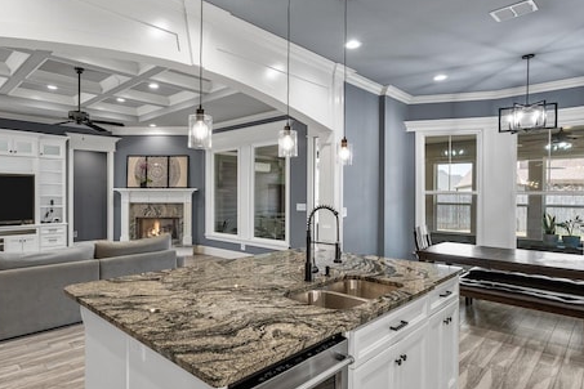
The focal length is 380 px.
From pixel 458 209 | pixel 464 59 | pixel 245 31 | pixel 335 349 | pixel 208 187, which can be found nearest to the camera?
pixel 335 349

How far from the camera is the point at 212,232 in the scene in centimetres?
798

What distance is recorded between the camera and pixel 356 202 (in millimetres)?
5390

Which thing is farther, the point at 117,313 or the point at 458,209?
the point at 458,209

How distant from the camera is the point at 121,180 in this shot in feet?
26.4

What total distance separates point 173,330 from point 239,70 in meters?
2.76

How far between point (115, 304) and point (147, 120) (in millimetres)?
6328

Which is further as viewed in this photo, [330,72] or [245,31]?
[330,72]

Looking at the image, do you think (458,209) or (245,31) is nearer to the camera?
(245,31)

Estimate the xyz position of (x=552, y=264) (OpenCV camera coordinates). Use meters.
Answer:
(2.39, 0.65, 3.78)

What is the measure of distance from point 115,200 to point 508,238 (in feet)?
24.5

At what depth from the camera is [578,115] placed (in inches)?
223

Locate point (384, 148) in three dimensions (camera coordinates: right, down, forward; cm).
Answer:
(137, -69, 591)

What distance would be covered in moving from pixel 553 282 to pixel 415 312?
2.98 m

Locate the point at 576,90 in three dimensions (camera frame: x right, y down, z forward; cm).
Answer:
(390, -144, 568)

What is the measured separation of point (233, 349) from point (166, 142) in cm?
758

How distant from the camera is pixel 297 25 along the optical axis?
3.65 meters

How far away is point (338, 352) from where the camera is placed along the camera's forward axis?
150 cm

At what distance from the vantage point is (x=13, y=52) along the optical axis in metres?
4.19

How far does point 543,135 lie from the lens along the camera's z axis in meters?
6.04

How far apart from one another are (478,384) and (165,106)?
19.5 feet

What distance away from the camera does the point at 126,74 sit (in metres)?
4.57

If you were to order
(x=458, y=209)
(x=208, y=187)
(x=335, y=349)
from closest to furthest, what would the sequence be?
1. (x=335, y=349)
2. (x=458, y=209)
3. (x=208, y=187)
